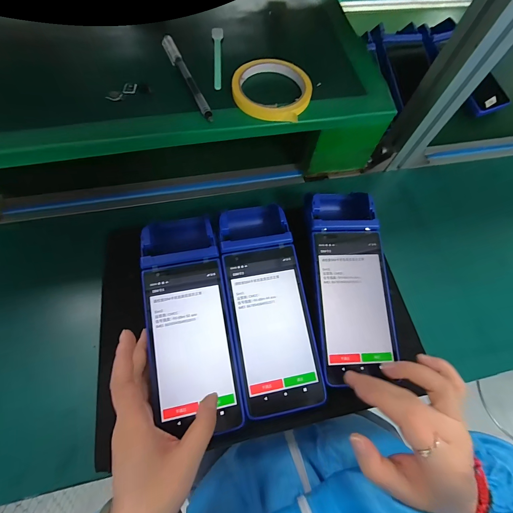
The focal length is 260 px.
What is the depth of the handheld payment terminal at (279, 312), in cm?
27.1
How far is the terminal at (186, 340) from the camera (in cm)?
26.9
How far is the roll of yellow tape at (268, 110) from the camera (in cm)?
29.2
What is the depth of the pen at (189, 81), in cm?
29.6
